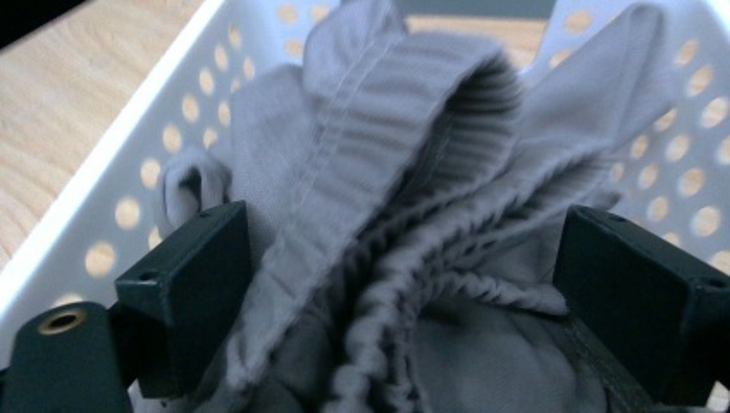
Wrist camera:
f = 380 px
Query: Estimate depth: pixel (711,114). Answer in centimeters. Answer in JSON.
Result: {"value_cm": 10.8}
Query: Tell me the distance between pixel (686,370) and pixel (143,238). Answer in centimeters. Answer in JSON.
Result: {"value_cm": 11.9}
Query: Would you say pixel (686,370) lies more than 5 cm from where the camera is? Answer in JSON.
Result: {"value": true}
Query: What's the depth of pixel (698,109) in this frame? Answer in centimeters. Answer in JSON.
Result: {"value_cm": 11.3}
